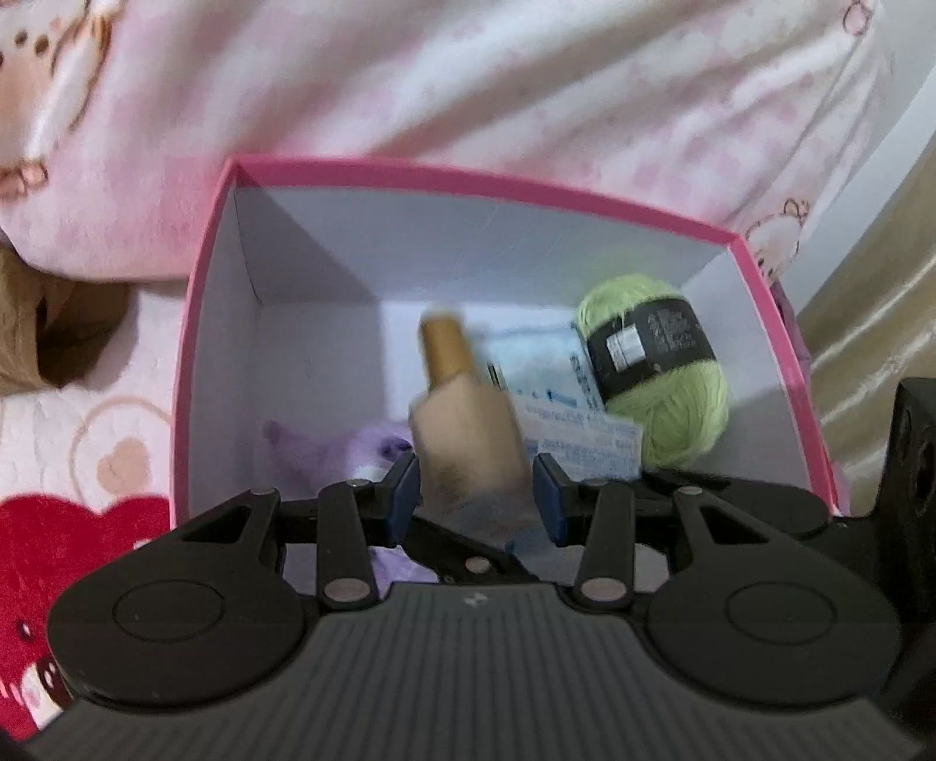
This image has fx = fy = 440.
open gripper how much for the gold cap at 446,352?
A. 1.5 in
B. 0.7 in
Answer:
B
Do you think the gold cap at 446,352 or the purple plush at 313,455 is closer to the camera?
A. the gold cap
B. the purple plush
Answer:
A
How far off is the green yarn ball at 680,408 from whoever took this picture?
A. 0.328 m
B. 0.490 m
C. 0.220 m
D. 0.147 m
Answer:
C
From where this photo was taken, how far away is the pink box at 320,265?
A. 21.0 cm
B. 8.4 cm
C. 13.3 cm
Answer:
A
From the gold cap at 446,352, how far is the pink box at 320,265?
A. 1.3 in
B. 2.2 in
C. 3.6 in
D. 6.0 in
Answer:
C
